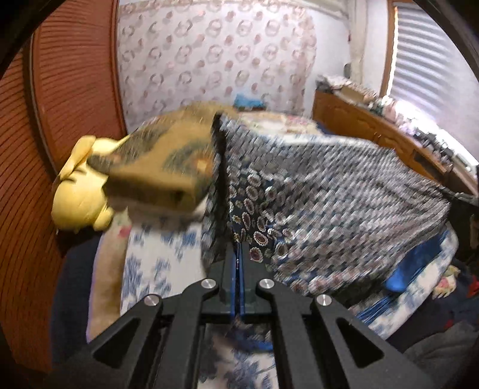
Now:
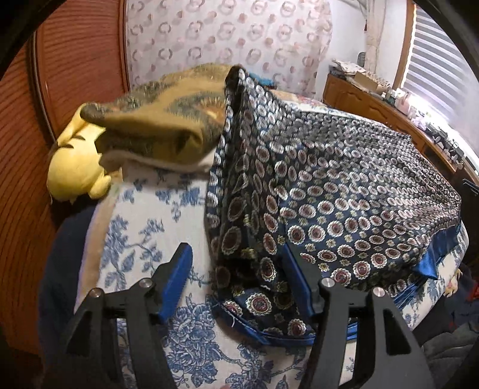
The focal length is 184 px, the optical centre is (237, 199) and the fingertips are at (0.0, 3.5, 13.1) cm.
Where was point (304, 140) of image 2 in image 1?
[285, 177]
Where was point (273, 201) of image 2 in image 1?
[261, 235]
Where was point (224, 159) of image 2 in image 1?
[215, 204]
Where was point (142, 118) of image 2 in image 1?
[143, 176]
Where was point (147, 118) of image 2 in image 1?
[147, 177]
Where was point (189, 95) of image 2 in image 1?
[181, 147]
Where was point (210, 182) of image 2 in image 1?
[204, 227]
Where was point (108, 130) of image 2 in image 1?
[113, 182]
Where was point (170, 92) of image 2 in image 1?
[164, 142]
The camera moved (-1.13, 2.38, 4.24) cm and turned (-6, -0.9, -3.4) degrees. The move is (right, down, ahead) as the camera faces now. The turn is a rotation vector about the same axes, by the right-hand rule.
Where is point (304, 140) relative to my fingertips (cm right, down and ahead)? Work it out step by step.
Same point in image 1: (285, 177)
Lens distortion: too large to triangulate
Depth by eye ≈ 21.9 cm
Right of the camera ≈ 8.7 cm
Down from the camera ≈ -7.6 cm
From the fingertips = (right, down, depth) − fingertips = (8.7, -7.6, 21.9) − (0.0, 3.5, 13.1) = (8.7, -11.1, 8.8) cm
Between the fingers? no
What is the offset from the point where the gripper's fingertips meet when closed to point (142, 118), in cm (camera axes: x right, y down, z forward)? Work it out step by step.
Same point in image 1: (143, 176)
Lens distortion: too large to triangulate
Depth by eye ≈ 14.5 cm
Right of the camera ≈ -9.0 cm
Down from the camera ≈ -7.7 cm
From the fingertips = (right, down, depth) − fingertips = (-9.0, -7.7, 14.5) − (0.0, 3.5, 13.1) = (-9.0, -11.2, 1.4) cm
Between the fingers? no
